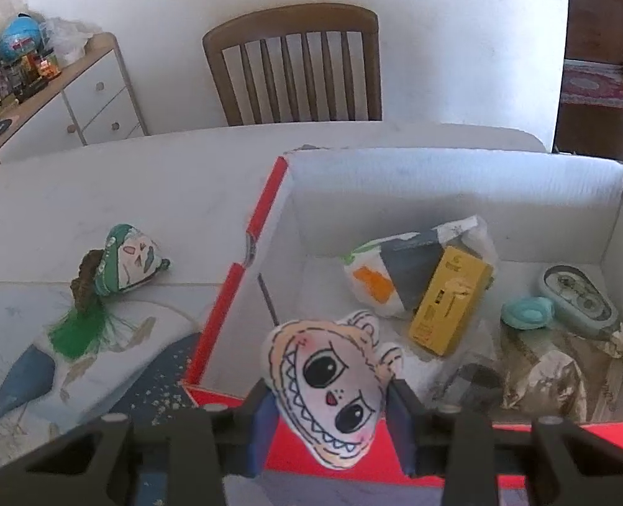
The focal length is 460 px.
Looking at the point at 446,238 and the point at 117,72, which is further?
the point at 117,72

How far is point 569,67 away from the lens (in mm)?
2249

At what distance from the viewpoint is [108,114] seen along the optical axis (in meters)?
1.15

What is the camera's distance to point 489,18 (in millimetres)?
996

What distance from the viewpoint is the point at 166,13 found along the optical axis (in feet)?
3.58

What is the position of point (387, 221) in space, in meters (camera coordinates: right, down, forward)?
(0.059, -0.025, 0.358)

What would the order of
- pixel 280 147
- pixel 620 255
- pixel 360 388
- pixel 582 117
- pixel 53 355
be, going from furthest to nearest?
pixel 582 117, pixel 280 147, pixel 53 355, pixel 620 255, pixel 360 388

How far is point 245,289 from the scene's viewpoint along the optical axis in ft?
0.87

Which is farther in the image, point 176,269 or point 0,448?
point 176,269

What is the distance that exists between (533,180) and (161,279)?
0.33 m

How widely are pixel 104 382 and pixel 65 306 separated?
11.9 centimetres

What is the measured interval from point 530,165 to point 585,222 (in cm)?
7.0

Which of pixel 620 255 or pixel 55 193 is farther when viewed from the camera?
pixel 55 193

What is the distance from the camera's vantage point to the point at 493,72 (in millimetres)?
1095

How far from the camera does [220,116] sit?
1305mm

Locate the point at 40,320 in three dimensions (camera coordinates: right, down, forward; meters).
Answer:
(-0.274, 0.063, 0.406)

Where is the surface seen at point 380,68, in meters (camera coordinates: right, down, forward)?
(0.163, -0.450, 1.054)

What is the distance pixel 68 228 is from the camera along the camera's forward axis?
1.677 ft

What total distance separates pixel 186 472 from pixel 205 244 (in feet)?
1.26

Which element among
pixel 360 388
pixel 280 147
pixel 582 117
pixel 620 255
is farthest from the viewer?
pixel 582 117

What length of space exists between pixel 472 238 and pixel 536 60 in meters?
1.02

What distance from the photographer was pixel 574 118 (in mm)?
1891

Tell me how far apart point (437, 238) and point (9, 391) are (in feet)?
1.28
